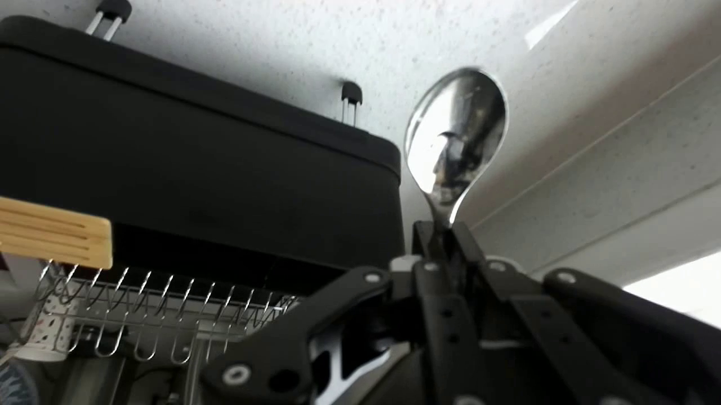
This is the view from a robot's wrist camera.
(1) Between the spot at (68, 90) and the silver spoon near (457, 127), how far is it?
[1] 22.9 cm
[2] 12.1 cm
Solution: 1
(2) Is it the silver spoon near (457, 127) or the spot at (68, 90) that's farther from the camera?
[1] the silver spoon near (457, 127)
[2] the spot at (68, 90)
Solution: 2
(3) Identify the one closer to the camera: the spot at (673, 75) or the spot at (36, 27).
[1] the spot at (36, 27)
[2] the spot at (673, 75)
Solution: 1
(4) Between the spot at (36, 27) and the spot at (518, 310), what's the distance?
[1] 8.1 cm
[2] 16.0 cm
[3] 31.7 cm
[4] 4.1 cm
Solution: 3
